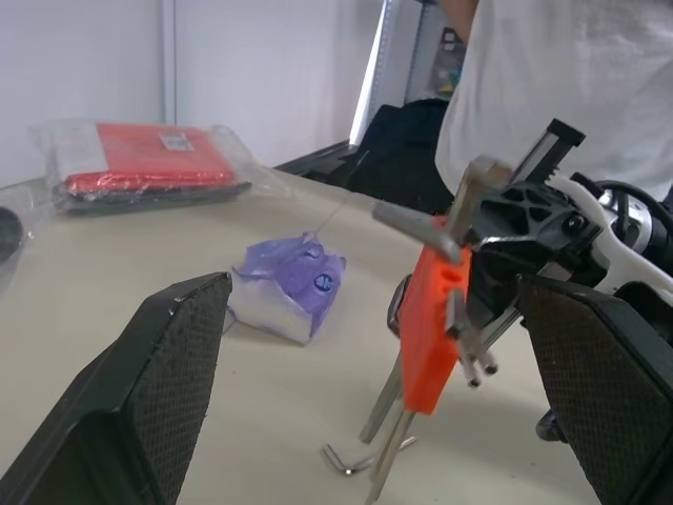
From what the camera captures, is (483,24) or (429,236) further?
(483,24)

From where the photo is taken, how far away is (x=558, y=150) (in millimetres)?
210

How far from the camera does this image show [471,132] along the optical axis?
0.690 metres

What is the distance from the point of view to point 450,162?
0.731 m

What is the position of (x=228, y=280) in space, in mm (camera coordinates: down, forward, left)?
(6, 100, 26)

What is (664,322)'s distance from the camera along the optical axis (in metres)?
0.148

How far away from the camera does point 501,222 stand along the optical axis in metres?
0.138

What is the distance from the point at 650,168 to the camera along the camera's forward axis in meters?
0.585

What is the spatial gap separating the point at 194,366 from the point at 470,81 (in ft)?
2.333

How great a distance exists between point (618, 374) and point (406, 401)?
4.4cm

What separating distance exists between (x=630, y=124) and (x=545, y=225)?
0.564 meters

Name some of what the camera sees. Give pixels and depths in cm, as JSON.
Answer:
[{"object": "purple packet", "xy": [287, 285], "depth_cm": 37.3}]

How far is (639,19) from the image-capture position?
513 mm

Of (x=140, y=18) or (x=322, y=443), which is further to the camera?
(x=140, y=18)

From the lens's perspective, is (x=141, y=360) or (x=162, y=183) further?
(x=162, y=183)

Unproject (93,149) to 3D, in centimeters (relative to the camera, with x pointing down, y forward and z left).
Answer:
(-13.4, 51.6, 30.9)

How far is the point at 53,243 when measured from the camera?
436mm

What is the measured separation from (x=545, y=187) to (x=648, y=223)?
0.097 meters
